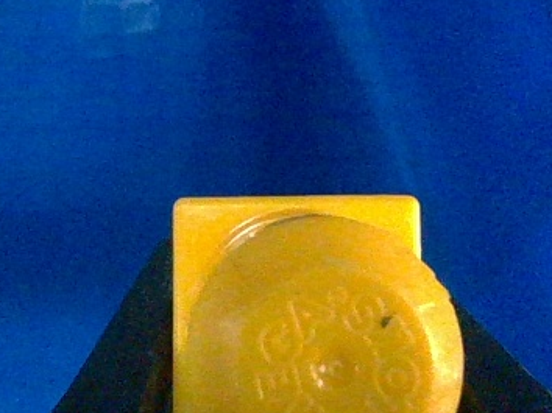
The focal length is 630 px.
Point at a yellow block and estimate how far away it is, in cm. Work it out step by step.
Location: (317, 346)
Opposite edges: (181, 349), (462, 349)
Span in the image = 462 - 181 = 281 px
True span ≈ 2.9 cm
Distance = focal length × true span / span in the image = 630 × 2.9 / 281 = 6.5 cm
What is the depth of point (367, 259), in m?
0.065
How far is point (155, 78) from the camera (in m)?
0.432
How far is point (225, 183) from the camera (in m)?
0.376
